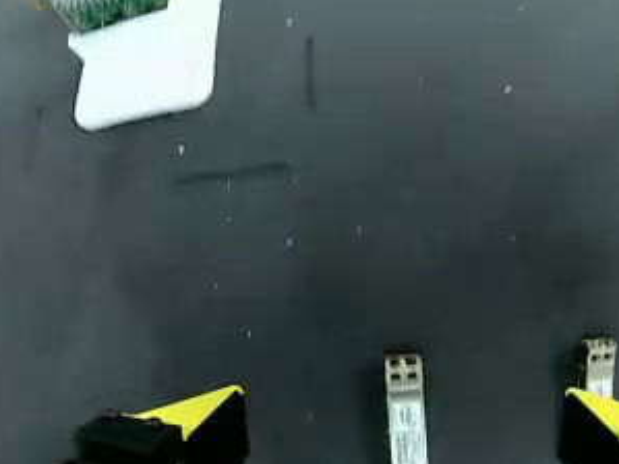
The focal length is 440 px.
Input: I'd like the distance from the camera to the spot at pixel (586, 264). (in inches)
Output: 6.2 in.
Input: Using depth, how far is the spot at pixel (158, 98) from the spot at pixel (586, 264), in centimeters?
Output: 21.4 cm.
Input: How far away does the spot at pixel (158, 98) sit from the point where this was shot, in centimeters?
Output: 20.0 cm.
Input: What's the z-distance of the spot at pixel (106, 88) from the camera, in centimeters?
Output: 20.6 cm.
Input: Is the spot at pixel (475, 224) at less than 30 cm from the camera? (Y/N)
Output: Y.
